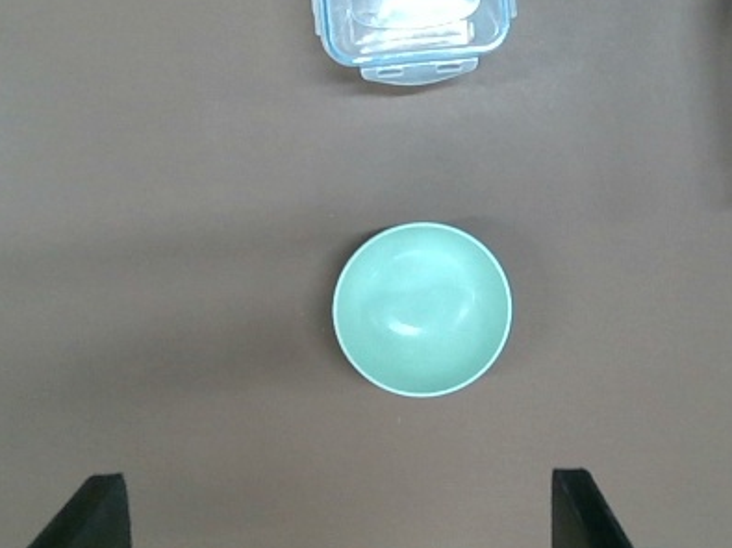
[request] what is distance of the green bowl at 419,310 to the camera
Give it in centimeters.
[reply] about 58 cm
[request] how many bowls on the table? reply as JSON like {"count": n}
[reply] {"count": 1}
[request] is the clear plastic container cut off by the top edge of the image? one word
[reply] Yes
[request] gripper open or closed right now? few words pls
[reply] Open, jaws wide apart
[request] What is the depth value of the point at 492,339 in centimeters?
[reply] about 57 cm
